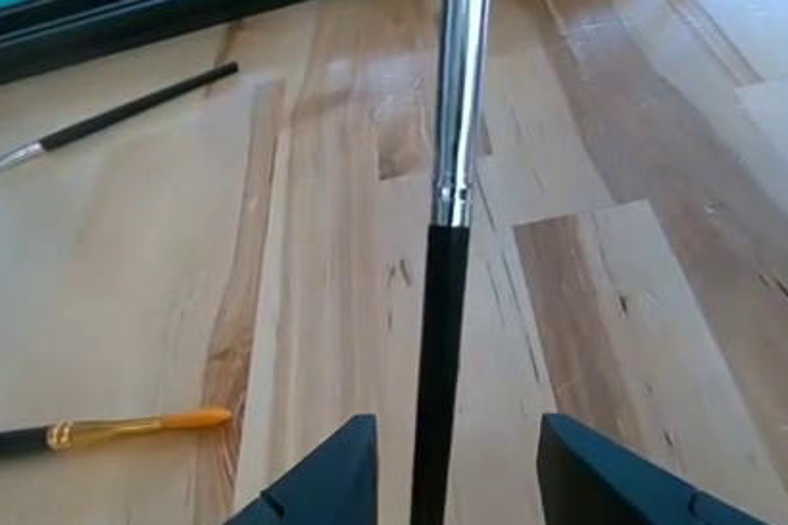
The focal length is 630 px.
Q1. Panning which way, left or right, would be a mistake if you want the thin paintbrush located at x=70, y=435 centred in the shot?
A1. right

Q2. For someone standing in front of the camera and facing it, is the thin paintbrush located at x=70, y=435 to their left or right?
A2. right

